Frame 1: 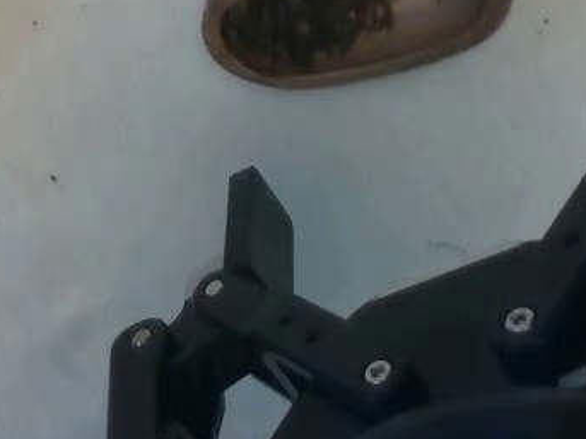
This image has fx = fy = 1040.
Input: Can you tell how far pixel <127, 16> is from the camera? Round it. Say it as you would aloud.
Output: thirty-four centimetres
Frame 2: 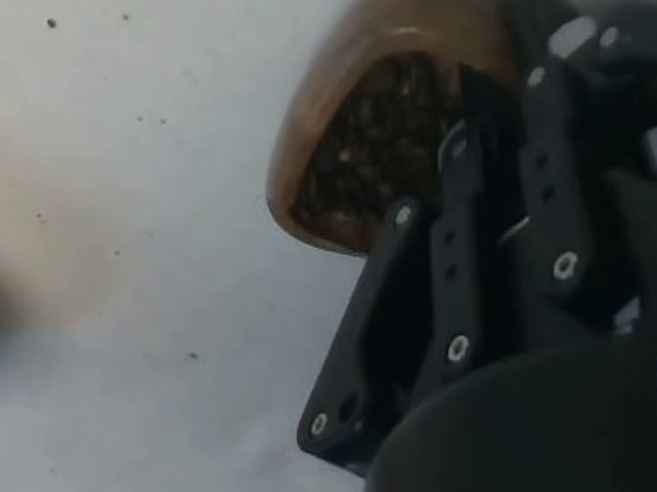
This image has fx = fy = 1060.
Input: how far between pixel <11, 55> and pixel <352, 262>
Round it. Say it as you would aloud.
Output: twelve centimetres
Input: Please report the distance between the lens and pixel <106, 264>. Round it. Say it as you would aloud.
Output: thirty-six centimetres
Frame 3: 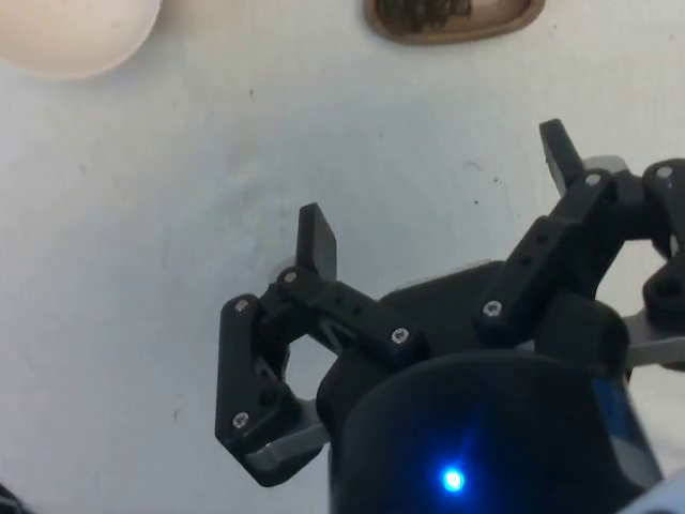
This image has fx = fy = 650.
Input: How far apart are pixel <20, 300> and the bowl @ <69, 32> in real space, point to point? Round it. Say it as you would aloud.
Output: twenty-three centimetres
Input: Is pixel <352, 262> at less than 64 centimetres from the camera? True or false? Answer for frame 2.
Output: true
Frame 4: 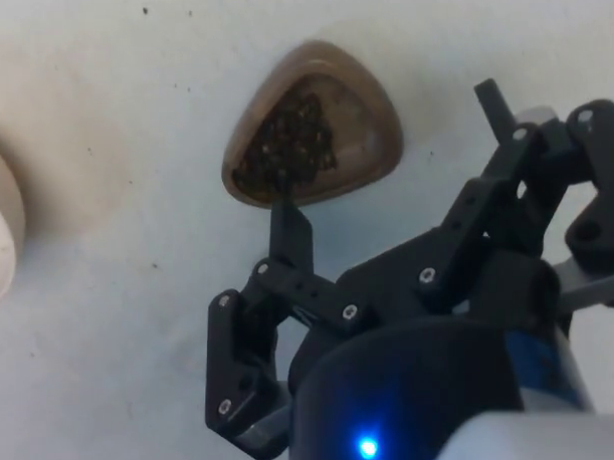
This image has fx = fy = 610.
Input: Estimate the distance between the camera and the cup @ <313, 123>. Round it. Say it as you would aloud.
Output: thirty-one centimetres
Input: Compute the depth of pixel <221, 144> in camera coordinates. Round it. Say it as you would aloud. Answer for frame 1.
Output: thirty-seven centimetres
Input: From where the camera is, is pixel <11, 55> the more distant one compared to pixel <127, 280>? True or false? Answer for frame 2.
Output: false
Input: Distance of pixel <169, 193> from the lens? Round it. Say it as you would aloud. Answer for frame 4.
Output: thirty-four centimetres
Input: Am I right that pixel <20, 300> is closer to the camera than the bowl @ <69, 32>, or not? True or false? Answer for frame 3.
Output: false
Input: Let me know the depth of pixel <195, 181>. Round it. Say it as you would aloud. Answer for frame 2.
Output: thirty-two centimetres
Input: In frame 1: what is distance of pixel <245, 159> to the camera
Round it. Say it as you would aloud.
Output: thirty-seven centimetres
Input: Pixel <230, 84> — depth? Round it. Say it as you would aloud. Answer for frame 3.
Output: thirty-nine centimetres
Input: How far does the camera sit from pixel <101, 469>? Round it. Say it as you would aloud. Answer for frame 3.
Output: sixty-four centimetres
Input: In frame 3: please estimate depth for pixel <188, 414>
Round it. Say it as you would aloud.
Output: fifty-nine centimetres
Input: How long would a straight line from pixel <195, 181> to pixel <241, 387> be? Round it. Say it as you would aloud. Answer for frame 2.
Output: eleven centimetres
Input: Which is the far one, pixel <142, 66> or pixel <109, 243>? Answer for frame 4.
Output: pixel <109, 243>
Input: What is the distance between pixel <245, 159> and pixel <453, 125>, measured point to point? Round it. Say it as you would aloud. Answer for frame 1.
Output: seven centimetres
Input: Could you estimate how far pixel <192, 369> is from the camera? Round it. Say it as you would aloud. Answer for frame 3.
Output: fifty-five centimetres
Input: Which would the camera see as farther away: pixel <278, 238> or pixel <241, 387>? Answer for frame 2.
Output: pixel <241, 387>
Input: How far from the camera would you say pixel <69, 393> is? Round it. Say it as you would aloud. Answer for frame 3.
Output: fifty-seven centimetres
